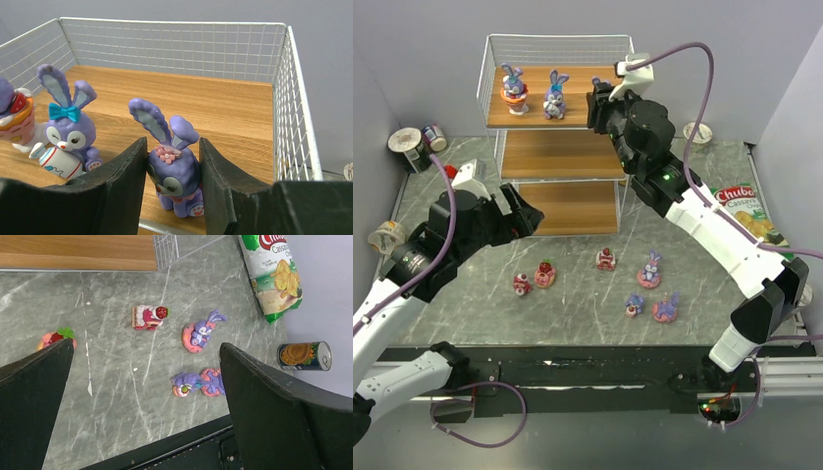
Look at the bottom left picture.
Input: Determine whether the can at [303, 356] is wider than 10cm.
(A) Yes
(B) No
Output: B
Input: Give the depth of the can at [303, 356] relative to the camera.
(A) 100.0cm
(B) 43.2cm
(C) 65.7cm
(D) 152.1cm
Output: C
